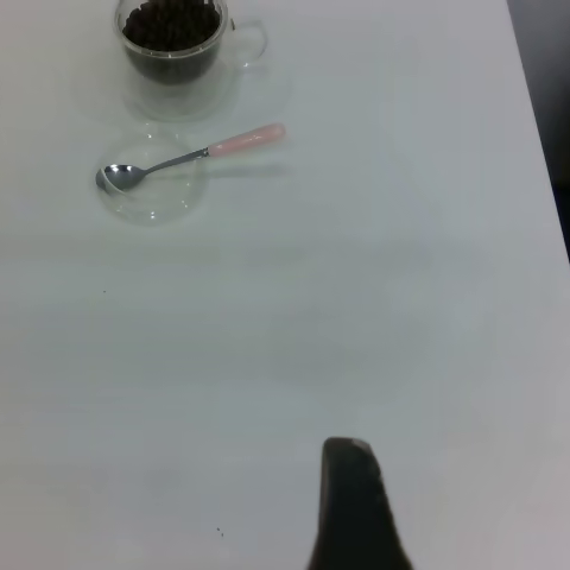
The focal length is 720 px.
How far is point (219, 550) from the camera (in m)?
0.434
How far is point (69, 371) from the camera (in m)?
0.487
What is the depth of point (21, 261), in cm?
52.6
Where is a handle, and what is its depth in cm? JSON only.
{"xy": [271, 133], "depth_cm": 57.5}
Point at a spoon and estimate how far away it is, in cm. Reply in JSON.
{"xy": [122, 177], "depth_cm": 55.9}
